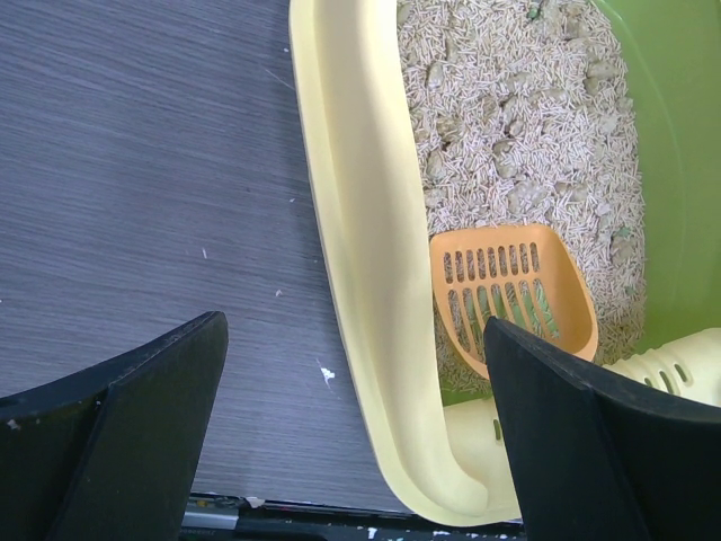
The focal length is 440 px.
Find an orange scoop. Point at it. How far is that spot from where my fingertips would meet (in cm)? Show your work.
Where the fingertips would meet: pixel (354, 322), depth ≈ 14.9 cm
Orange scoop: pixel (512, 273), depth ≈ 32.3 cm
Forward = object depth - fingertip depth = 32.3 - 14.9 = 17.4 cm
Right of the fingertips ≈ 11.3 cm
Down from the fingertips ≈ -1.6 cm
Distance = √(forward² + right² + down²) = √(17.4² + 11.3² + (-1.6)²) = 20.8 cm
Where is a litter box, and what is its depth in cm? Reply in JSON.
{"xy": [442, 455], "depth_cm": 23.0}
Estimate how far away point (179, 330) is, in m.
0.121
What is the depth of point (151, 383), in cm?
9.4
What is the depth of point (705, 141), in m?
0.298
